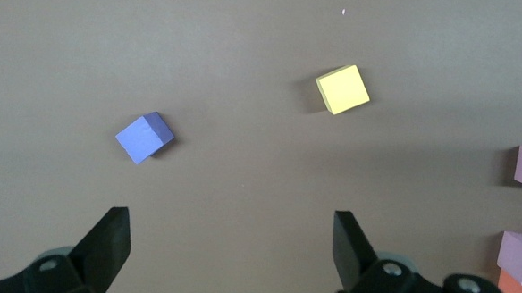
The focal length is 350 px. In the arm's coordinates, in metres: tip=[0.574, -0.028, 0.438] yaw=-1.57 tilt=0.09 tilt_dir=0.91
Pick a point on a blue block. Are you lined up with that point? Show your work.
Blue block: pixel (148, 133)
Spot straight below the gripper: (266, 124)
Offset right in the picture ≈ -0.188 m
Offset up in the picture ≈ -0.007 m
Picture right, in the arm's axes = (cos(yaw), sin(yaw)) = (cos(-1.57), sin(-1.57)) = (0.001, -1.000)
Picture up, in the arm's axes = (-sin(yaw), cos(yaw)) = (1.000, 0.001)
Move = offset right * picture right + offset up * picture up = -0.188 * (0.001, -1.000) + (-0.007) * (1.000, 0.001) = (-0.007, 0.188) m
Target = tip + move = (0.574, -0.028) + (-0.007, 0.188) = (0.567, 0.160) m
Distance to move = sqrt((-0.007)^2 + 0.188^2) = 0.188 m
Lined up (within 0.02 m)? 0.188 >= 0.02, so no
